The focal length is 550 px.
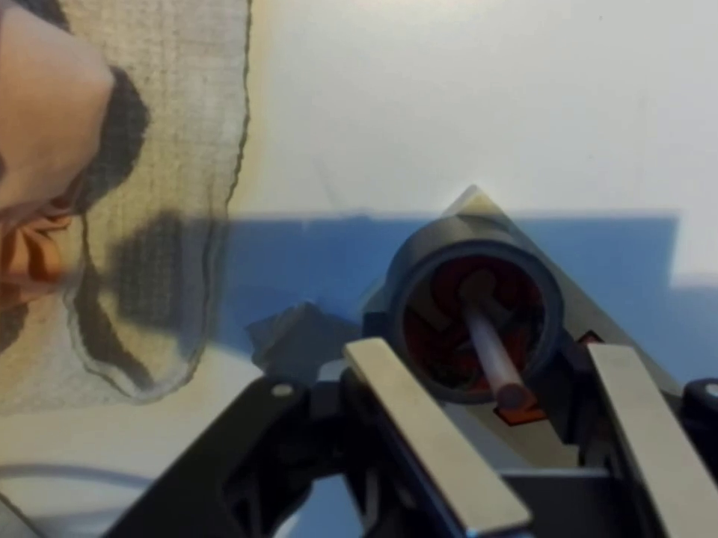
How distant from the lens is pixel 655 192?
16.4cm

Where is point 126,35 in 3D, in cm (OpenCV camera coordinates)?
(-6.5, -6.6, 15.5)

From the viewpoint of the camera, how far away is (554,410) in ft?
0.502

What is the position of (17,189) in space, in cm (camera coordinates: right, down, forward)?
(-8.5, -2.0, 13.7)

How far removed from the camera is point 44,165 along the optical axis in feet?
0.446

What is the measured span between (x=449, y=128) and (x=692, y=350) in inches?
4.25

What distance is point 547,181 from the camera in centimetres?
16.5

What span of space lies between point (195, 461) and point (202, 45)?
0.380ft

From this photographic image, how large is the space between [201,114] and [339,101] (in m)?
0.040

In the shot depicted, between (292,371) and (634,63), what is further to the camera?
(292,371)

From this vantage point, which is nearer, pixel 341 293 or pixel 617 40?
pixel 617 40

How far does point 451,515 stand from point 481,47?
0.127m

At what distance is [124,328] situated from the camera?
18.3cm

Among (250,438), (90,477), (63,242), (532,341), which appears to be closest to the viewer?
(250,438)

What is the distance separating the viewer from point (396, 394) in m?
0.106

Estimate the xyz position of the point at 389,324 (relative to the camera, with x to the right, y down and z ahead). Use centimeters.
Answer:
(0.8, 1.5, 14.7)

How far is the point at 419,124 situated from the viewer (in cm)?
16.2

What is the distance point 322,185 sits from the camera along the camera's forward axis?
16.9 centimetres

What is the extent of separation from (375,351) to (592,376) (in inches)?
2.03

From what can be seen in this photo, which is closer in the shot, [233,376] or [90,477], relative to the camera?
[233,376]

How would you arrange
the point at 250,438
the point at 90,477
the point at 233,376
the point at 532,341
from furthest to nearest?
the point at 90,477, the point at 233,376, the point at 532,341, the point at 250,438

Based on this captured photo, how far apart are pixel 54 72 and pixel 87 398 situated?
103mm

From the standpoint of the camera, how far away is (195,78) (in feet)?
0.517
